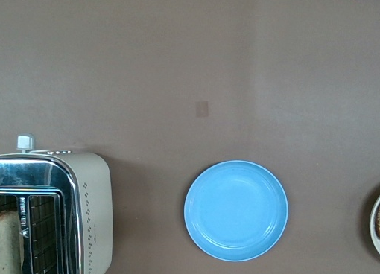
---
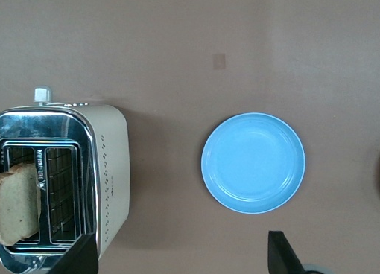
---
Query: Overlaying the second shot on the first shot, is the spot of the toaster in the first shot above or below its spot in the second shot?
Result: below
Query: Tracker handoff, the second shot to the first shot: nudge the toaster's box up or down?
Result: down
